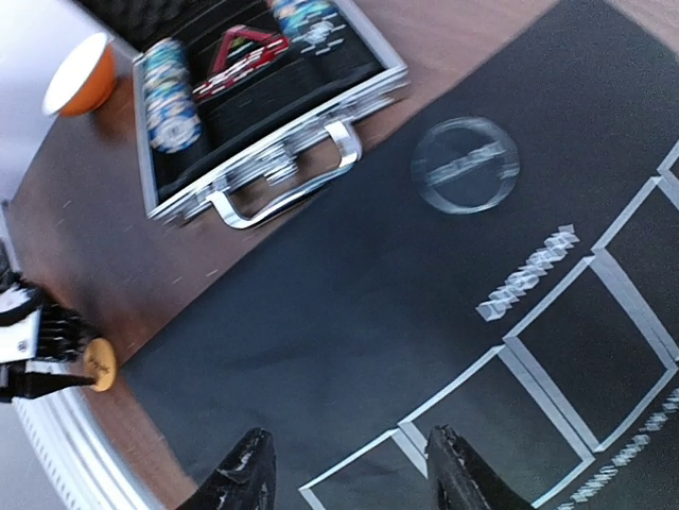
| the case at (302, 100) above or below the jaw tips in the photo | above |
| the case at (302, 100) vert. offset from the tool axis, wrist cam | 4 inches up |
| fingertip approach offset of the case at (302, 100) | 7 inches |
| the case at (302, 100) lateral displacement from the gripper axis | 1 inch to the left |
